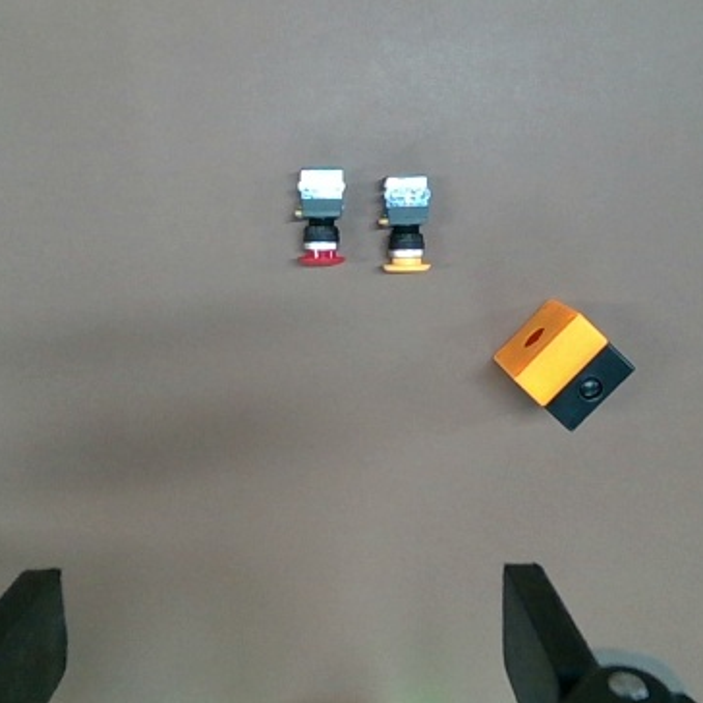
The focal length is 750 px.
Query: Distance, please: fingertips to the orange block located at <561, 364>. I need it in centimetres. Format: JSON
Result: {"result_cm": 44.8}
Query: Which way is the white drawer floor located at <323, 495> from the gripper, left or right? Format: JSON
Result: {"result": null}
